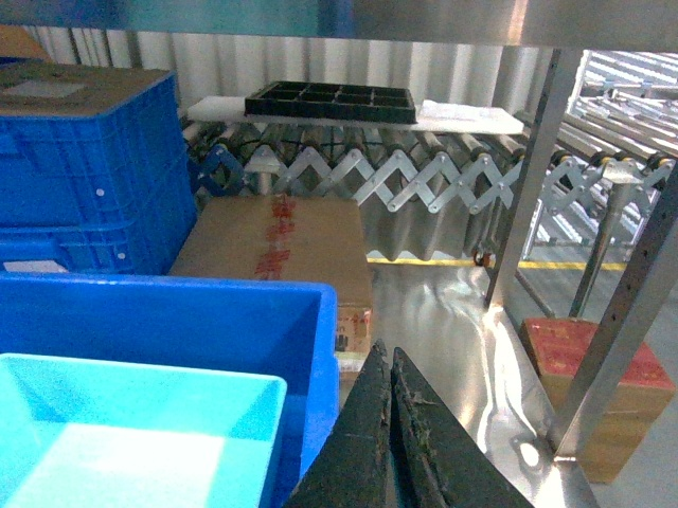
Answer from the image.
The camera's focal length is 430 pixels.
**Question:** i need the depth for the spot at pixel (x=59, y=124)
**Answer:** Approx. 56.0 centimeters.

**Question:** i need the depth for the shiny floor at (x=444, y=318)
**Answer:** Approx. 100.0 centimeters.

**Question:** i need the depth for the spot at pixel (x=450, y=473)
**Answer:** Approx. 6.4 centimeters.

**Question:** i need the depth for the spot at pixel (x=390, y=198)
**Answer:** Approx. 115.2 centimeters.

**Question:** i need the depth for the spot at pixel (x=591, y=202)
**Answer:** Approx. 115.6 centimeters.

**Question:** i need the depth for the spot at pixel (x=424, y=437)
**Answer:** Approx. 7.1 centimeters.

